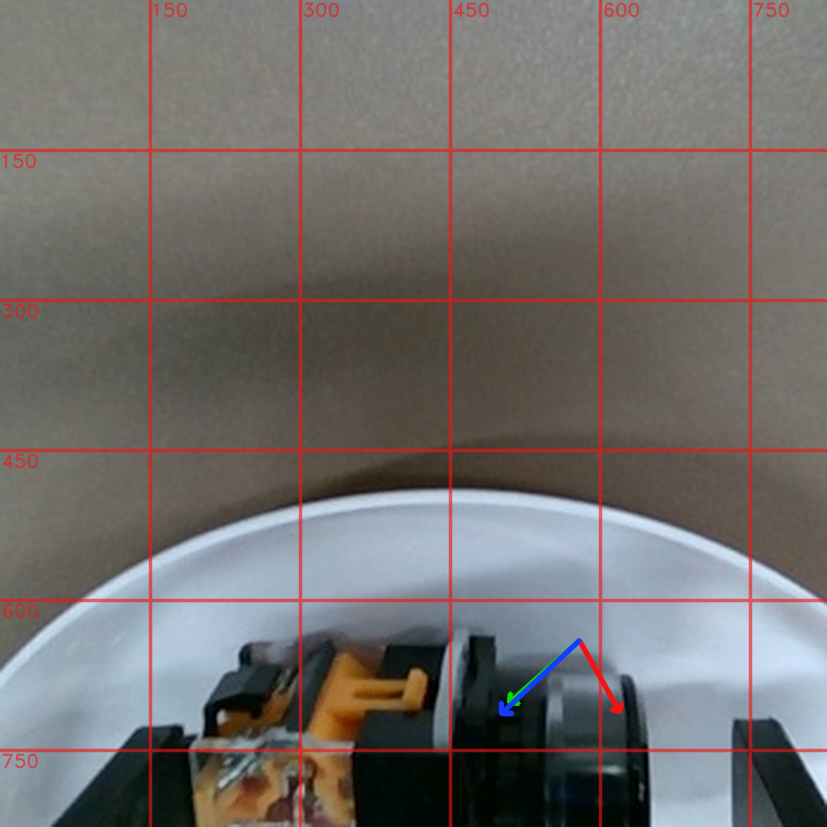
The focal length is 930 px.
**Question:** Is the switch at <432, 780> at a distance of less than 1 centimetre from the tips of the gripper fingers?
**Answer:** No

